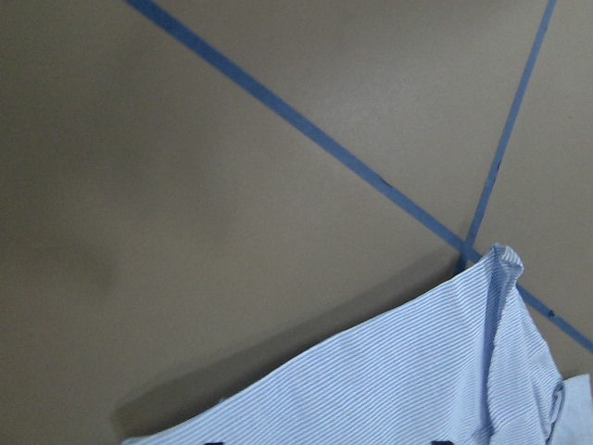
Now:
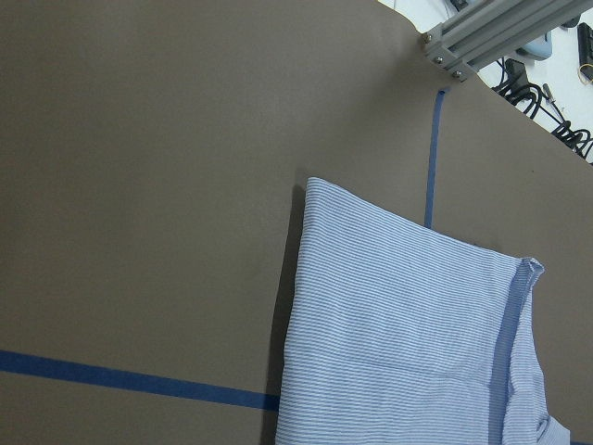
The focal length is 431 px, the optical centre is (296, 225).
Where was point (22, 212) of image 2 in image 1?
out of view
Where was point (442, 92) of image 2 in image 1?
out of view
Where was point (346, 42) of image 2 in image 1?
out of view
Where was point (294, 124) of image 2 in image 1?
out of view
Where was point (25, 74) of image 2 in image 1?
out of view
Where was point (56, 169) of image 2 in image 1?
out of view
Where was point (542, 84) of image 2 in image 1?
out of view
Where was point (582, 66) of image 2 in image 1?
out of view
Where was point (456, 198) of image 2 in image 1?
[566, 61]
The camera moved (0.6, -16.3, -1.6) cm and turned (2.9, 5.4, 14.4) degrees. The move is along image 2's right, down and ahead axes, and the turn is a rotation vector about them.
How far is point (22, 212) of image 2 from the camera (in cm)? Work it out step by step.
In image 1: out of view, so can't triangulate
Depth by eye ≈ 24.2 cm
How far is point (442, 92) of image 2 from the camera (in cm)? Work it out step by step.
In image 1: out of view, so can't triangulate
Depth by eye ≈ 48.3 cm
